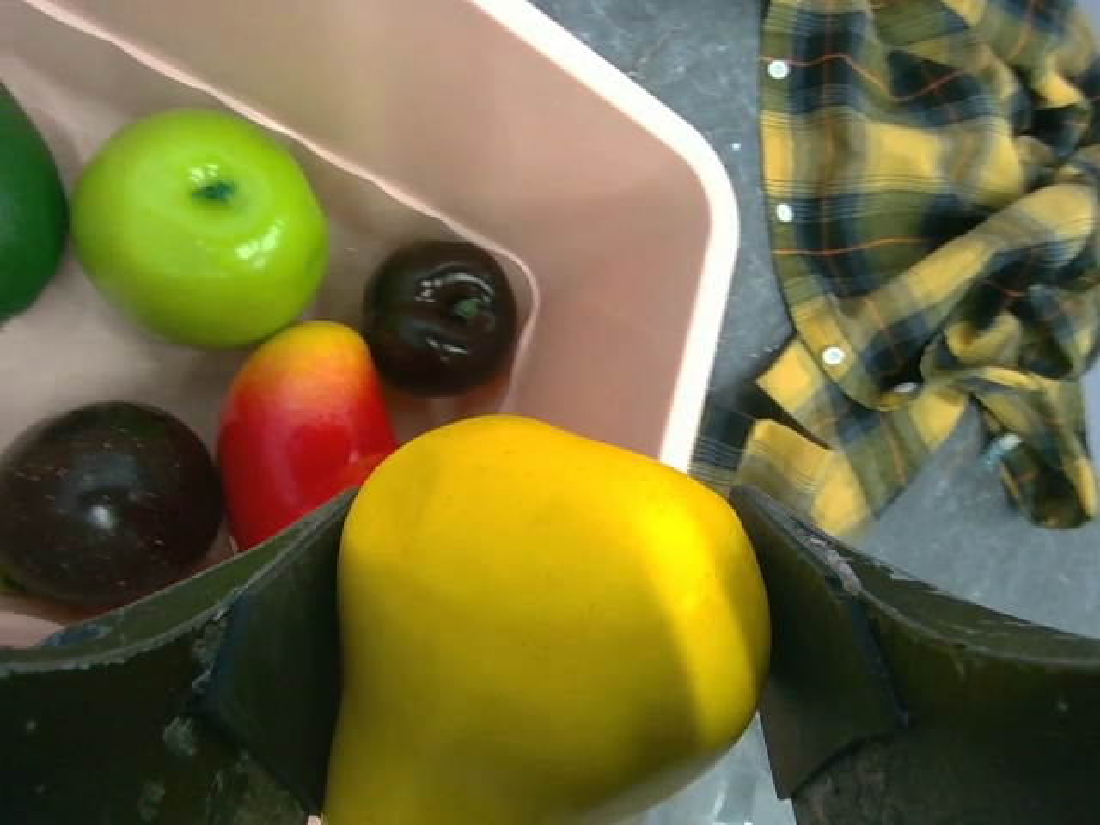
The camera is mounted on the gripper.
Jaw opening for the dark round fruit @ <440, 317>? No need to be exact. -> It measures about 6 cm.
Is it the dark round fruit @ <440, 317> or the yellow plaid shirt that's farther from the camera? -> It would be the yellow plaid shirt.
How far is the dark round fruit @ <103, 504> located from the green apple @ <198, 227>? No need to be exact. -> Around 9 cm.
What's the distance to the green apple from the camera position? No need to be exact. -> 20 cm from the camera.
